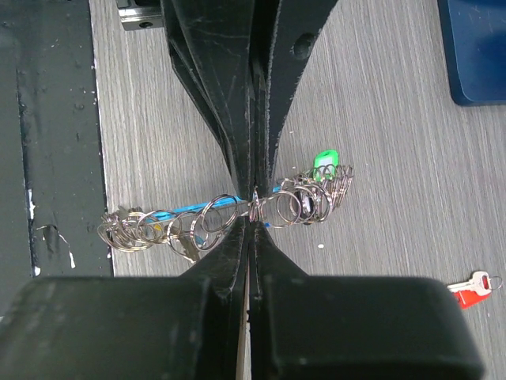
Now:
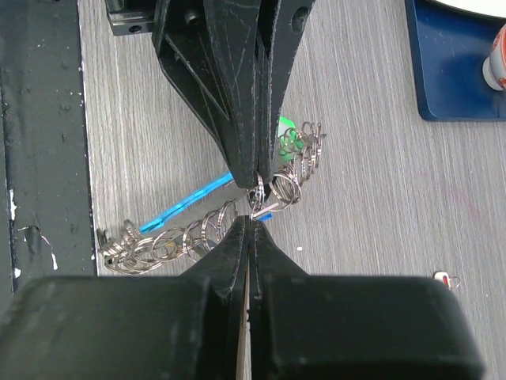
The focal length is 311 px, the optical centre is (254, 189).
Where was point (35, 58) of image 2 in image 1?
[50, 59]
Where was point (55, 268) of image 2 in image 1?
[73, 267]
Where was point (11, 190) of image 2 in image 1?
[29, 190]
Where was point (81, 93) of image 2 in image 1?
[94, 92]
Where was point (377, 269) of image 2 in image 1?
[406, 267]
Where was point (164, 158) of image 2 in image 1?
[178, 154]
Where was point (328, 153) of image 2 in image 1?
[350, 144]
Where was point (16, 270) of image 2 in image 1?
[36, 268]
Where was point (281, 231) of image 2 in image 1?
[300, 228]
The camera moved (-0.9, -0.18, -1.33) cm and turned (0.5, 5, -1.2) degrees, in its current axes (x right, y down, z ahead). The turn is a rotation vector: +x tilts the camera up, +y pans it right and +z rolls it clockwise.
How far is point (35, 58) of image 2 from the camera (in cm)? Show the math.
Match in image 1: (50, 59)
Lens distortion: small
With the camera's turn undone = (50, 59) rotated by (-0.5, -5, 1.2) degrees = (13, 49)
Shift in x = 13 − 35 = -22 px
Pixels from centre = 13 − 254 = -241 px
Depth = (focal length × move right − pixels from centre × move ahead) ÷ shift = (311 × (-0.9) − (-241) × (-1.33)) ÷ (-22) = (-279.9 − 320.53) ÷ (-22) = -600.43 ÷ (-22) = 27.3 cm
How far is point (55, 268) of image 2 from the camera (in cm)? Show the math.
Match in image 1: (73, 267)
Lens distortion: small
With the camera's turn undone = (73, 267) rotated by (-0.5, -5, 1.2) degrees = (32, 270)
Shift in x = 32 − 55 = -23 px
Pixels from centre = 32 − 254 = -222 px
Depth = (focal length × move right − pixels from centre × move ahead) ÷ shift = (311 × (-0.9) − (-222) × (-1.33)) ÷ (-23) = (-279.9 − 295.26) ÷ (-23) = -575.16 ÷ (-23) = 25.0 cm
